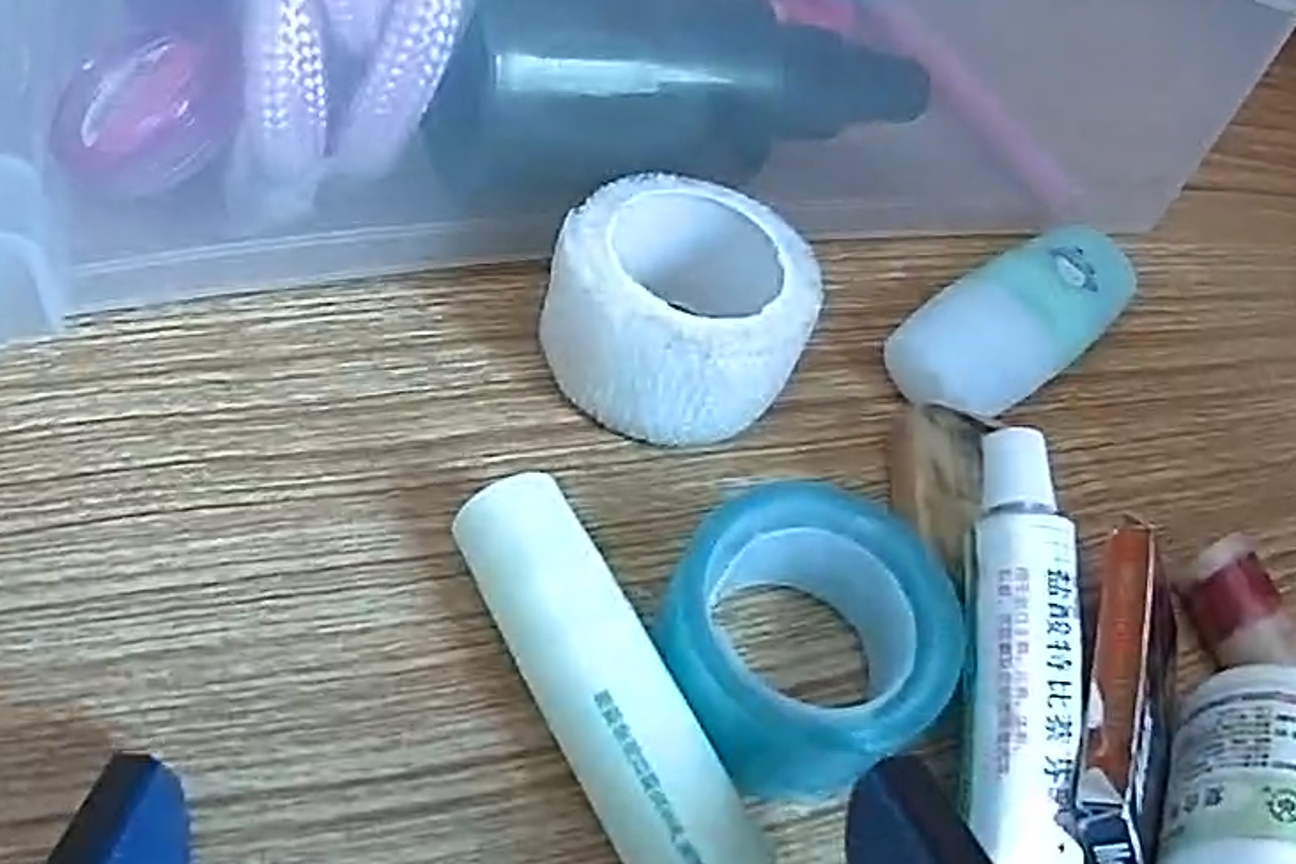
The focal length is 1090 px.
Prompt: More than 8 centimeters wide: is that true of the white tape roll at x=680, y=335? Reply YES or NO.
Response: NO.

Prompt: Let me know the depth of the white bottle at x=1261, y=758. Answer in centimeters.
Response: 11.7 centimeters, roughly.

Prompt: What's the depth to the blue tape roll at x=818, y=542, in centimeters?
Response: It's about 14.0 centimeters away.

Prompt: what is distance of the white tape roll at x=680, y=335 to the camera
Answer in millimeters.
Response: That's 145 millimeters.

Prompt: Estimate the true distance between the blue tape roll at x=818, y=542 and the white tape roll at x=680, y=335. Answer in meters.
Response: Looks like 0.033 meters.

